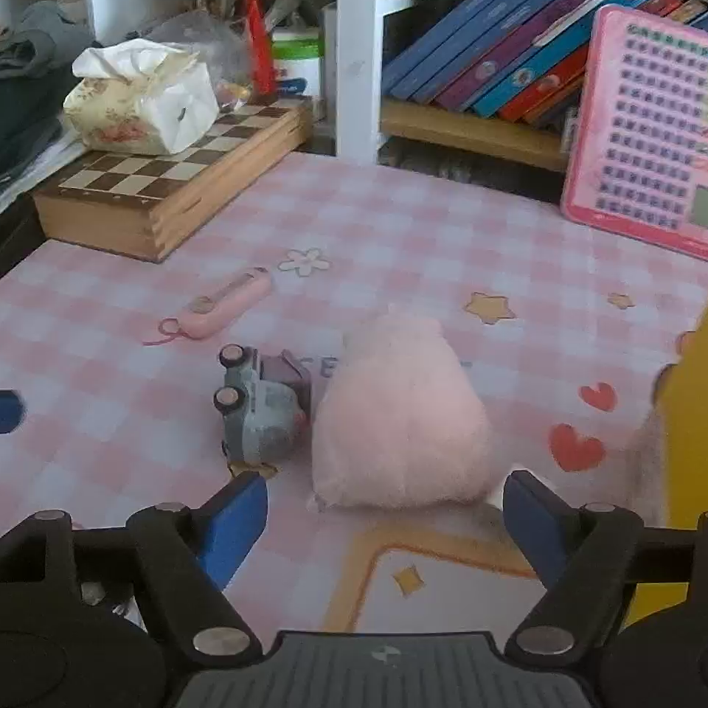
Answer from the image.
[request] Grasp planning: width of the pink plush toy, in cm? Tell me briefly.
[reply] Width-wise, the pink plush toy comes in at 7.2 cm.
[request] The chessboard box at pixel 136,206 from the pink plush toy at pixel 402,430, distance, in cm? Answer in a sentence.
[reply] Between the chessboard box at pixel 136,206 and the pink plush toy at pixel 402,430, the distance is 28.5 cm.
[request] what depth is the pink plush toy at
In cm, please. Answer in a sentence.
[reply] The camera is separated from the pink plush toy by 22.0 cm.
